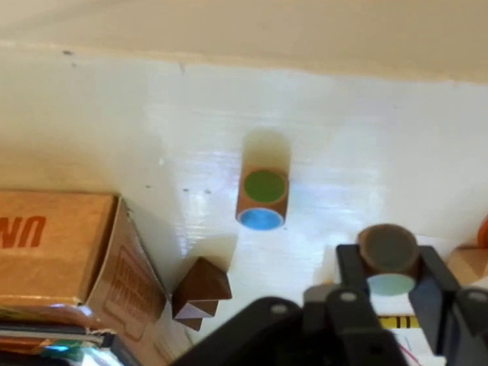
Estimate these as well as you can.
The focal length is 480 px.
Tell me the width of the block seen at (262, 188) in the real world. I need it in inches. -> Around 0.8 inches.
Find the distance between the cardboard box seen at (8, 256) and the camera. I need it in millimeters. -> Around 191 millimeters.
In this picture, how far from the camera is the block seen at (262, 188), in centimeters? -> Around 18.5 centimeters.
